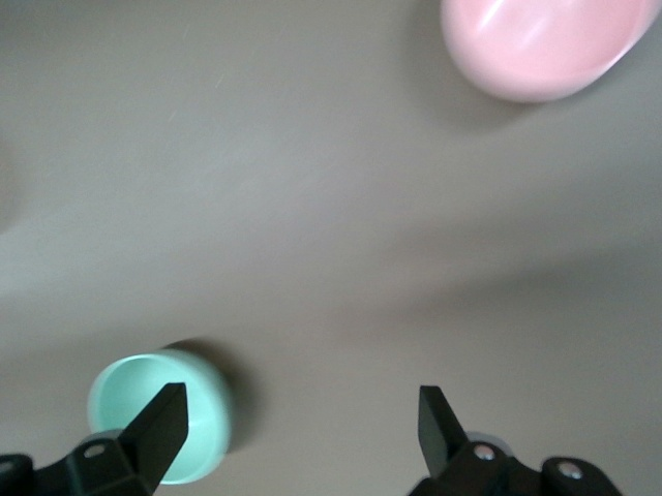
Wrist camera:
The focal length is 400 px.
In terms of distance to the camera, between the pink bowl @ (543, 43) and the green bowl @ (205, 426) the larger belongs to the green bowl.
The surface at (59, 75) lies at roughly 392 mm from the camera.
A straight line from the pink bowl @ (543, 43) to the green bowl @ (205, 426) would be 462 mm long.
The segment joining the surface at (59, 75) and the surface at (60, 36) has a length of 36 mm.
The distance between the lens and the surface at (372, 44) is 346 mm.
